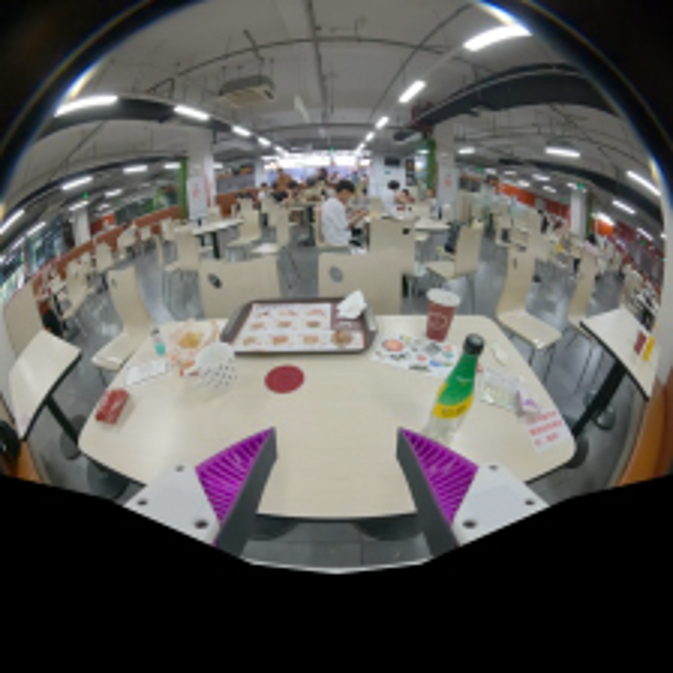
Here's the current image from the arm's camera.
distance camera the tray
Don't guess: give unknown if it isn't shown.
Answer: ~29.7 in
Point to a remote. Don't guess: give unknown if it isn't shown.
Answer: unknown
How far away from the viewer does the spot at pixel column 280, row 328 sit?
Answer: ~29.3 in
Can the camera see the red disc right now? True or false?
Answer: True
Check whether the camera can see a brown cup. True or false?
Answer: True
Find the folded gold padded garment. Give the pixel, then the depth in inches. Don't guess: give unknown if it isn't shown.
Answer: unknown
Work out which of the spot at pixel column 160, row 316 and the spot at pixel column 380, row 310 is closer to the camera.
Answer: The spot at pixel column 380, row 310
